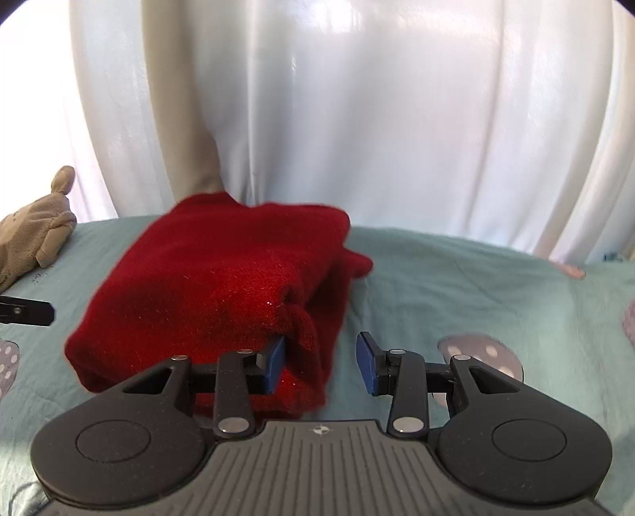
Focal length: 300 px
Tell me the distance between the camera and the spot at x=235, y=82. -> approx. 322 millimetres
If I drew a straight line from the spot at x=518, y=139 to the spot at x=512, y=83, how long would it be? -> approx. 78 millimetres
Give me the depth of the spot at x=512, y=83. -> approx. 257 millimetres
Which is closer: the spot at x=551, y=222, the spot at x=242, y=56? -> the spot at x=242, y=56
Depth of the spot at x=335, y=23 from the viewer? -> approx. 259 millimetres
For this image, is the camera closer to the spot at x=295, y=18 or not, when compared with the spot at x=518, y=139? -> yes
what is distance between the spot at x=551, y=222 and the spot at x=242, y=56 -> approx. 503 millimetres
